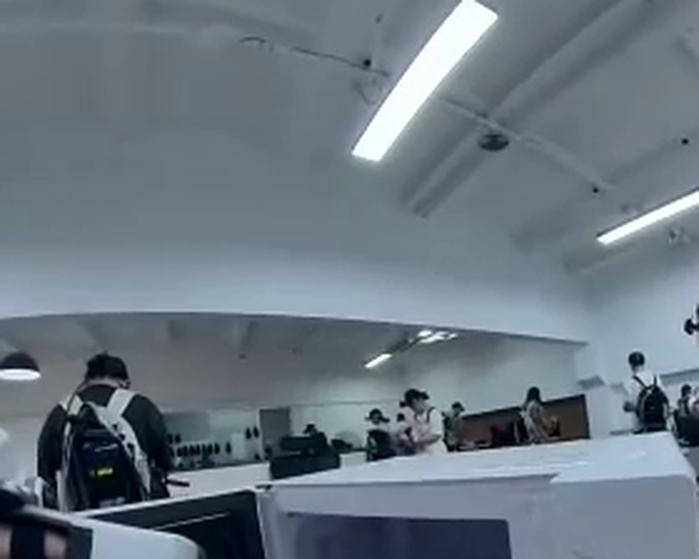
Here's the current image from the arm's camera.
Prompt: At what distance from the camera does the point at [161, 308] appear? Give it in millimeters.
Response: ~2676 millimeters

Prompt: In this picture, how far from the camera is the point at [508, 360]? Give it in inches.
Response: ~184 inches

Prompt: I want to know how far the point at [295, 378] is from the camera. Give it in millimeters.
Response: ~4416 millimeters

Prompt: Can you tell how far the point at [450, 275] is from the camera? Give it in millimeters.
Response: ~3757 millimeters

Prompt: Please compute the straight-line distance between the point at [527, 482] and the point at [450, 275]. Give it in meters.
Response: ~3.68 meters

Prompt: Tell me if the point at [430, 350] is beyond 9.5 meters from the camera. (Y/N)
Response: N

